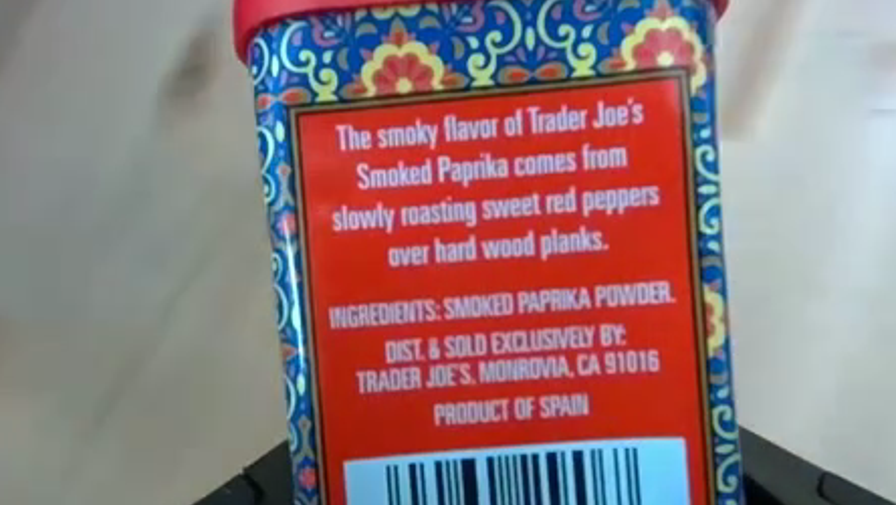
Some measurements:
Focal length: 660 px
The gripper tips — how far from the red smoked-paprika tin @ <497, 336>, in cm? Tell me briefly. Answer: The distance separating the red smoked-paprika tin @ <497, 336> from the fingertips is 5.3 centimetres.
